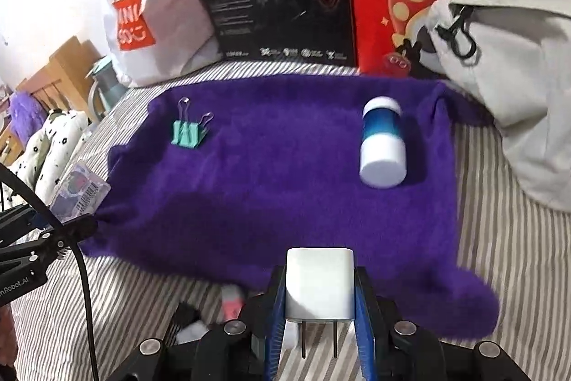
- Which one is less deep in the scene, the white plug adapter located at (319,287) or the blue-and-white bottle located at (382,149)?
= white plug adapter
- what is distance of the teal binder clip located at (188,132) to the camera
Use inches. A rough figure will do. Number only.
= 11
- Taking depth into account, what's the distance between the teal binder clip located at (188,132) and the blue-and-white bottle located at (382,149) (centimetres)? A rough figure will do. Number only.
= 21
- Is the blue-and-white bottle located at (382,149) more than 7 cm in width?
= no
